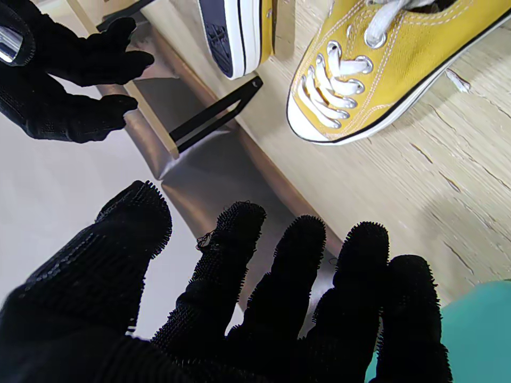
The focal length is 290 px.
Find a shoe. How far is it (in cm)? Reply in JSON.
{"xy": [237, 19], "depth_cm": 26.6}
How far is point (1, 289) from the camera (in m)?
0.538
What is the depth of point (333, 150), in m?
0.346
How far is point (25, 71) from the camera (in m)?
0.192
